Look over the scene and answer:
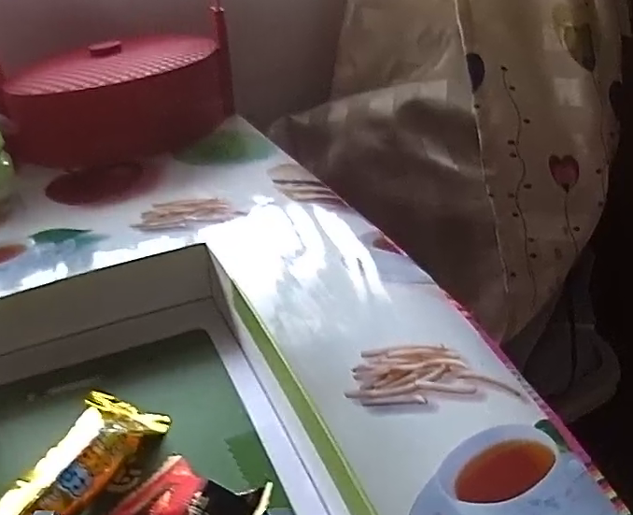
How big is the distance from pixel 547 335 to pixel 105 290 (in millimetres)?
600

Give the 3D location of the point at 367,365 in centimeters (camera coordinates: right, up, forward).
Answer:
(2.4, -4.9, 26.4)

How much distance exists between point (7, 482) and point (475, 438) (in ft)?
0.65

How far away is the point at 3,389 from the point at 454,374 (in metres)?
0.22

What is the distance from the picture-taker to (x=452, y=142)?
2.103 feet

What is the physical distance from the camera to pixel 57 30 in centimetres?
58.6

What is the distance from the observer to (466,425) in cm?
23.6

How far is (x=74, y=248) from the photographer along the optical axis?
353 millimetres

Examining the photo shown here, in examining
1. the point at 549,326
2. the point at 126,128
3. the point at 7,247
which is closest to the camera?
the point at 7,247

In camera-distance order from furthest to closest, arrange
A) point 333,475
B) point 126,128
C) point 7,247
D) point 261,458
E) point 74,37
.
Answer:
point 74,37 → point 126,128 → point 7,247 → point 261,458 → point 333,475

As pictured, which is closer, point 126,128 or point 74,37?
point 126,128

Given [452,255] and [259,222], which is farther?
[452,255]

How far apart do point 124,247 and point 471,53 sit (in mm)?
452

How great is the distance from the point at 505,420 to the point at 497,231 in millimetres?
401

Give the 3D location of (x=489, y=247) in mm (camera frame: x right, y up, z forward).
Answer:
(194, 18, 622)

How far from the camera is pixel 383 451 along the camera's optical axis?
223 mm

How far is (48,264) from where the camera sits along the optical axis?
33.7 cm

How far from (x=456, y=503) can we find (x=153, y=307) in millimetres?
178

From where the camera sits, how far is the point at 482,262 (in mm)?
628

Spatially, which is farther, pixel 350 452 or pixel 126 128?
pixel 126 128

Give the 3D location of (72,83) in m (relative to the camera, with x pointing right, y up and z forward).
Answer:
(-0.196, 0.156, 0.445)

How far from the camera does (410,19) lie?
714 millimetres

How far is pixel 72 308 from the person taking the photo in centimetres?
26.9
